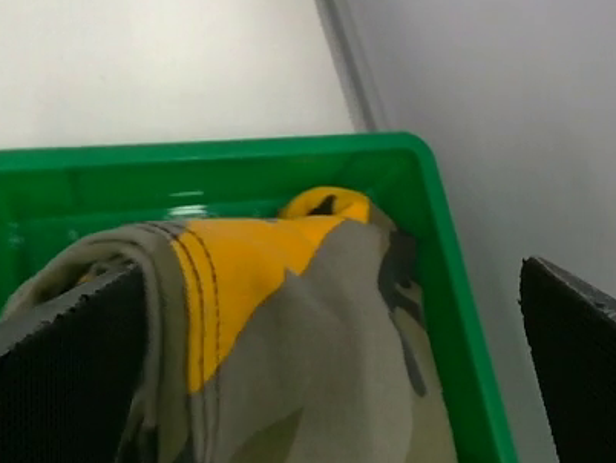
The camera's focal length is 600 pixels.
**Question:** Estimate the distance that separates the green bin at pixel [167, 161] and the spot at [176, 55]. Use millimetres.
**Answer:** 119 mm.

**Question:** Can you tell how far the green bin at pixel [167, 161] is from the camera, in millimetres?
**Answer:** 307 mm.

**Question:** How much is the distance from the spot at [399, 207] to the spot at [503, 206], in millimetres?
**Answer:** 65 mm.

**Question:** Give the depth of the spot at [54, 72] relative to the camera. Use millimetres.
**Answer:** 365 mm.

**Question:** How far back from the lens is the spot at [503, 206], in millimetres?
**Answer:** 365 mm.

**Question:** distance from the spot at [606, 425] to the spot at [115, 376], in millimetres?
**Answer:** 95 mm.

